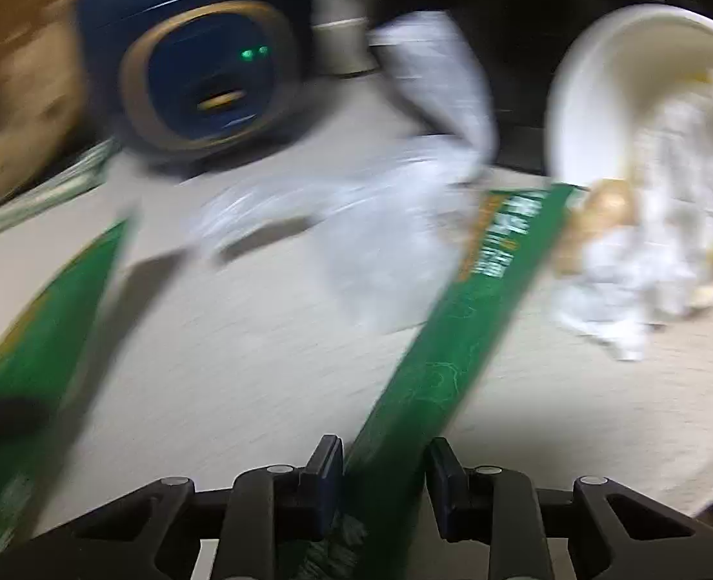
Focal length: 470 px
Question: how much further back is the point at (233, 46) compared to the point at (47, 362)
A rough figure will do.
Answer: About 5 in

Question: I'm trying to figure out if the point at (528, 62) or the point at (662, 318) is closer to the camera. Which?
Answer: The point at (662, 318)

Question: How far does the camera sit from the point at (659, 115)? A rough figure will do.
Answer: About 8 in

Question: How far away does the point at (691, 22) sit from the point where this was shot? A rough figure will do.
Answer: About 6 in

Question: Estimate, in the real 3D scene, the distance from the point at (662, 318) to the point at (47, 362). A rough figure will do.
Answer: About 11 in

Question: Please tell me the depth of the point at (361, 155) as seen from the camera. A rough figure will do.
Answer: About 15 in

